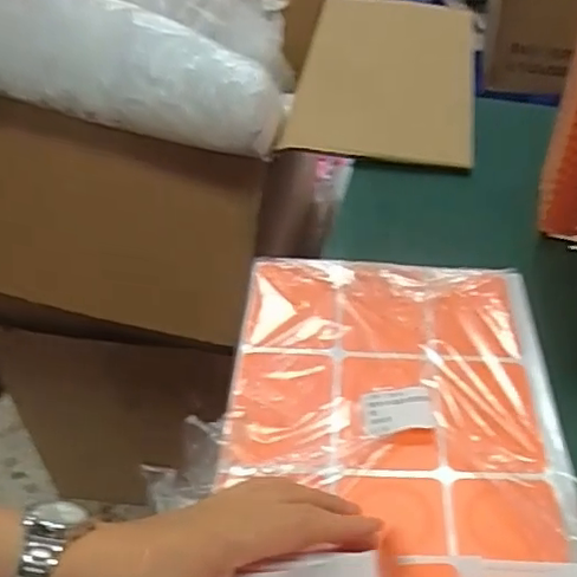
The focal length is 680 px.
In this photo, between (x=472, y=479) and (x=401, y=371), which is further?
(x=401, y=371)

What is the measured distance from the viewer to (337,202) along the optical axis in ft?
2.689

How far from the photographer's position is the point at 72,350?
111.0 cm

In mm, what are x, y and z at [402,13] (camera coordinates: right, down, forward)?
(179, -394, 1082)

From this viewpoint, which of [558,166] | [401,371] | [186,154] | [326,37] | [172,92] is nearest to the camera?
[401,371]

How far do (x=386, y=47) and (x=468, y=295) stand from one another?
2.094 ft

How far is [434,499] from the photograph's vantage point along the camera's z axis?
16.07 inches

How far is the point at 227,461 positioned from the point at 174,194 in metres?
0.463

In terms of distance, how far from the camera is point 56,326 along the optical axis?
105.4 centimetres

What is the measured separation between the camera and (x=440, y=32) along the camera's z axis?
1.096m

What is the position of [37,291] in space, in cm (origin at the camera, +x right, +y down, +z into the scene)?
(-32.1, 1.5, 98.0)

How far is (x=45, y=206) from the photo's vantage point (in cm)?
90.3

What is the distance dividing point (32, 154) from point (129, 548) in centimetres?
61.0

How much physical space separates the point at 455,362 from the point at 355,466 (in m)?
0.130

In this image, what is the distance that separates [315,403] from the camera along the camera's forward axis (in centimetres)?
48.6

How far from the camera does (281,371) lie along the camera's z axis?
0.513m

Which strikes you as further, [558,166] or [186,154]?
[186,154]

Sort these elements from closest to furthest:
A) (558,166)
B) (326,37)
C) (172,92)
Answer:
1. (558,166)
2. (172,92)
3. (326,37)

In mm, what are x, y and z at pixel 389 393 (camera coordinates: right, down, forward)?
(75, 77, 484)

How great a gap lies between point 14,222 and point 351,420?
610 millimetres

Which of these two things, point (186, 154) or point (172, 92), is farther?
point (186, 154)

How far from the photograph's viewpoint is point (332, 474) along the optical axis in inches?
16.87

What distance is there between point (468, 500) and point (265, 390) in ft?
0.553
